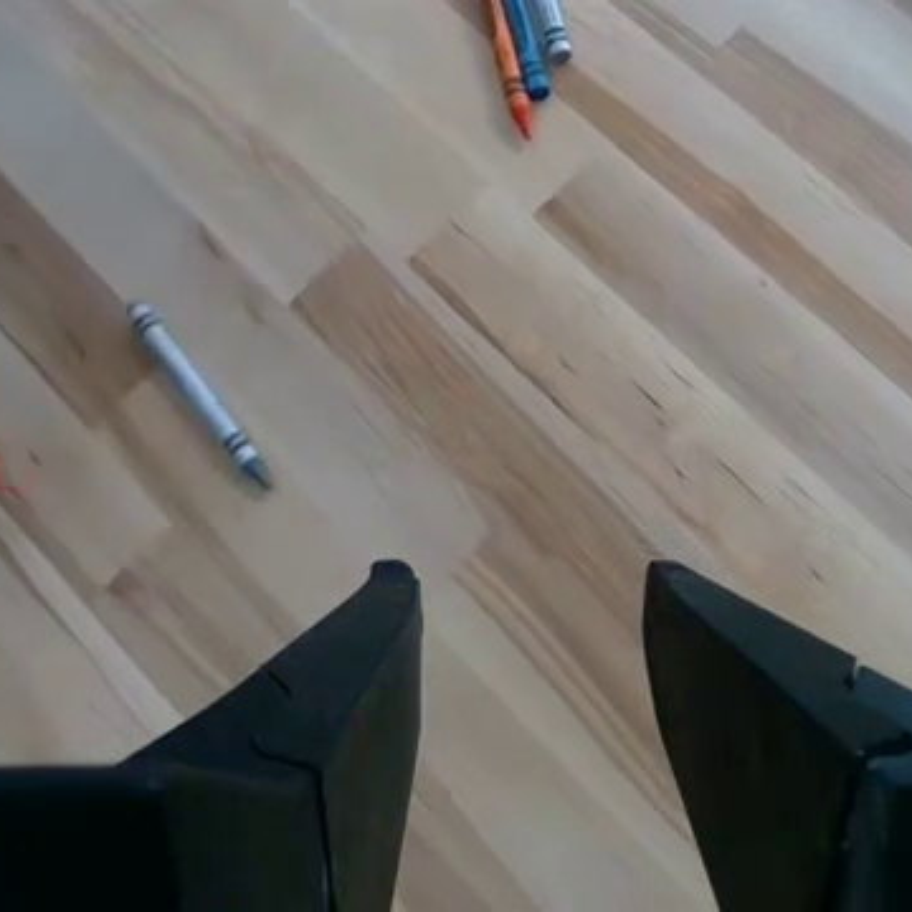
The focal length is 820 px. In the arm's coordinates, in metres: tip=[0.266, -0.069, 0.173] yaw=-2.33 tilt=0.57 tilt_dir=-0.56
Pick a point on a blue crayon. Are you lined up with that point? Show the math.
Blue crayon: at (538, 87)
Going straight down, the gripper lands at: (563, 610)
Offset right in the image ≈ -0.005 m
Offset up in the image ≈ 0.200 m
Image right, in the arm's axes = (cos(yaw), sin(yaw)) = (cos(-2.33), sin(-2.33)) = (-0.688, -0.725)
Image up, in the arm's axes = (-sin(yaw), cos(yaw)) = (0.725, -0.688)
Move = offset right · image right + offset up · image up = -0.005 · (-0.688, -0.725) + 0.200 · (0.725, -0.688) = (0.148, -0.134) m
New position = tip + move = (0.266, -0.069) + (0.148, -0.134) = (0.414, -0.203) m
Distance to move = √(0.148² + (-0.134)²) = 0.200 m
Lined up (within 0.02 m)? 0.200 ≥ 0.02, so no
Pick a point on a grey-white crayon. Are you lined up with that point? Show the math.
Grey-white crayon: at (143, 317)
Going straight down, the gripper lands at: (563, 610)
Offset right in the image ≈ -0.161 m
Offset up in the image ≈ 0.113 m
Image right, in the arm's axes = (cos(yaw), sin(yaw)) = (cos(-2.33), sin(-2.33)) = (-0.688, -0.725)
Image up, in the arm's axes = (-sin(yaw), cos(yaw)) = (0.725, -0.688)
Move = offset right · image right + offset up · image up = -0.161 · (-0.688, -0.725) + 0.113 · (0.725, -0.688) = (0.193, 0.039) m
New position = tip + move = (0.266, -0.069) + (0.193, 0.039) = (0.459, -0.030) m
Distance to move = √(0.193² + 0.039²) = 0.197 m
Lined up (within 0.02 m)? 0.197 ≥ 0.02, so no
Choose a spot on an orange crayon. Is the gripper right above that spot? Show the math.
Orange crayon: at (505, 49)
Going straight down, the gripper lands at: (563, 610)
Offset right in the image ≈ -0.018 m
Offset up in the image ≈ 0.216 m
Image right, in the arm's axes = (cos(yaw), sin(yaw)) = (cos(-2.33), sin(-2.33)) = (-0.688, -0.725)
Image up, in the arm's axes = (-sin(yaw), cos(yaw)) = (0.725, -0.688)
Move = offset right · image right + offset up · image up = -0.018 · (-0.688, -0.725) + 0.216 · (0.725, -0.688) = (0.169, -0.136) m
New position = tip + move = (0.266, -0.069) + (0.169, -0.136) = (0.435, -0.205) m
Distance to move = √(0.169² + (-0.136)²) = 0.217 m
Lined up (within 0.02 m)? 0.217 ≥ 0.02, so no
